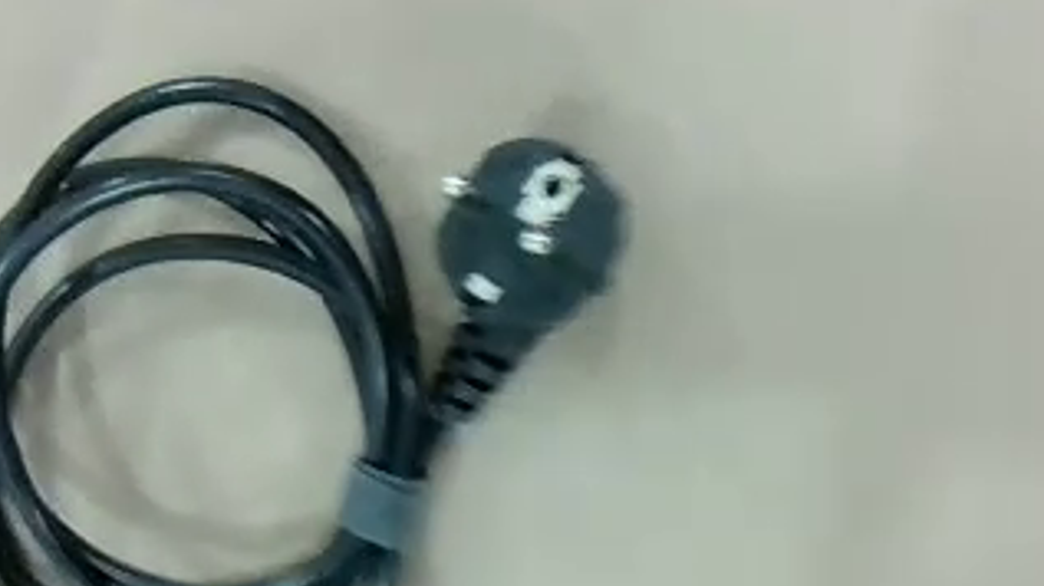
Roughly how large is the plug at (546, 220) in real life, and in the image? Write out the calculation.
Real size ≈ 3.5 cm
Edge pixels: (456, 286), (605, 178)
Size in the image = √((605 − 456)² + (286 − 178)²) = 184 px
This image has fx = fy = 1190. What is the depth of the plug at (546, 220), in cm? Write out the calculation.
Distance from the camera = focal length × real size / size in the image = 1190 × 3.5 / 184 = 22.6 cm
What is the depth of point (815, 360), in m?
0.25
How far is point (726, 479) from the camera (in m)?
0.26
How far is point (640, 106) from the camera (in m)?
0.24
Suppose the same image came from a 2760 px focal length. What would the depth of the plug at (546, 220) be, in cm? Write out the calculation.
Distance from the camera = focal length × real size / size in the image = 2760 × 3.5 / 184 = 52.5 cm
